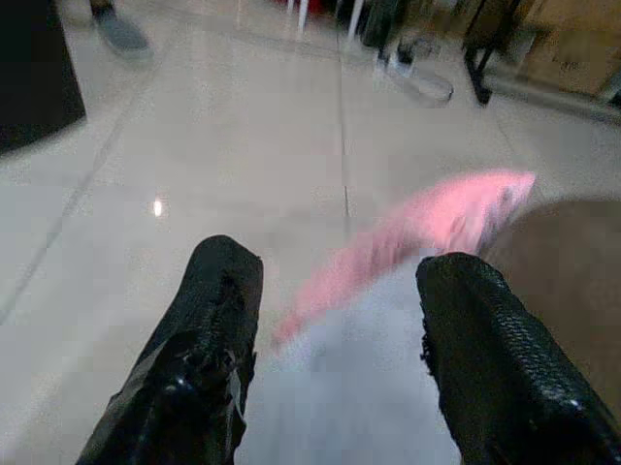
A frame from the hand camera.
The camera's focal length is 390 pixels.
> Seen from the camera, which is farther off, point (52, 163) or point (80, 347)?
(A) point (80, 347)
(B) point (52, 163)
(B)
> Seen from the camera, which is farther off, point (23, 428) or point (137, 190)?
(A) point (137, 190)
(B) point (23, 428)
(A)
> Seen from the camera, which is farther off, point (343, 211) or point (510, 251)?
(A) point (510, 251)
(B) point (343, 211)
(B)
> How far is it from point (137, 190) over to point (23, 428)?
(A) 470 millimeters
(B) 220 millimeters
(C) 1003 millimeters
(A)
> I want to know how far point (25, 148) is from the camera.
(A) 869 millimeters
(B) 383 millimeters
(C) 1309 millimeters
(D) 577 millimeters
(A)
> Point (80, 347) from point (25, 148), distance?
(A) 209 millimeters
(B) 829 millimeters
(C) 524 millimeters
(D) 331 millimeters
(C)
